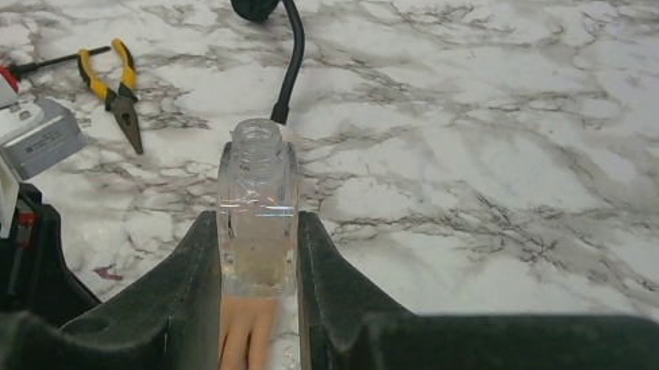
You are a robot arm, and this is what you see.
Taking its longest dimension, the bottle at [257, 199] measures about 47 mm.
From where the picture was taken, the bottle at [257, 199] is about 130 mm away.
For the bottle at [257, 199], the width is 19 mm.
